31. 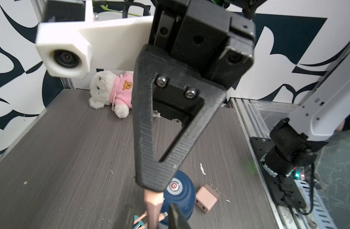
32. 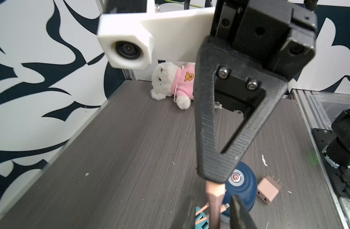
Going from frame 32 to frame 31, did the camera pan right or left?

right

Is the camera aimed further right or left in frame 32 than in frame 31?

left

